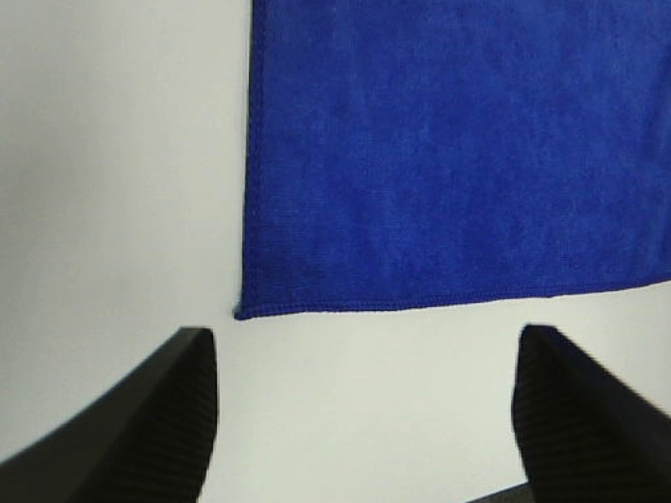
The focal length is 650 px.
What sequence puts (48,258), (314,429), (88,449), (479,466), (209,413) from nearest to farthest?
(88,449)
(209,413)
(48,258)
(314,429)
(479,466)

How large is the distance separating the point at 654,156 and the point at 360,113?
196mm

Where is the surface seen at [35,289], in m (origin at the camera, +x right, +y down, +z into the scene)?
(-0.083, 0.010, 0.188)

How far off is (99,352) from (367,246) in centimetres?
10.0

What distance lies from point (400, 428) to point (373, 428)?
0.014 metres

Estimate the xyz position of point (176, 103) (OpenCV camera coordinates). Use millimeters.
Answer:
(-50, -46, 205)

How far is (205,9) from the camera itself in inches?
8.15

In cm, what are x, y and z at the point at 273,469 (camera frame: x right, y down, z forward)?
(-2.1, 7.5, 23.6)

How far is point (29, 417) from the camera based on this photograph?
7.51 inches

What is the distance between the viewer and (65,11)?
0.186m

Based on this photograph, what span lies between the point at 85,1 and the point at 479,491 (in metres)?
0.246

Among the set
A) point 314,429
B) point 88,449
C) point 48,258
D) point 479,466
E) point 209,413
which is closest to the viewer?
point 88,449

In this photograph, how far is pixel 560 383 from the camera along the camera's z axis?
0.323ft

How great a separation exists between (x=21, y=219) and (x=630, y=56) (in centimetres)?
29.4

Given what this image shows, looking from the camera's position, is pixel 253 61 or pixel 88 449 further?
pixel 253 61

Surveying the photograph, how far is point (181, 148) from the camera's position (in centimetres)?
20.7

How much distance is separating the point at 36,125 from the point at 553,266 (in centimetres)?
22.9

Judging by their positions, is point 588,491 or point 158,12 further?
point 158,12

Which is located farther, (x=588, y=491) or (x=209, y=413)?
(x=209, y=413)

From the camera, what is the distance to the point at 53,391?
0.193 metres

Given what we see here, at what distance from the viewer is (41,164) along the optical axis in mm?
186

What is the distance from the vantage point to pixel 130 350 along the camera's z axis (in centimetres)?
20.4

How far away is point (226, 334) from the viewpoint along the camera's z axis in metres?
0.222
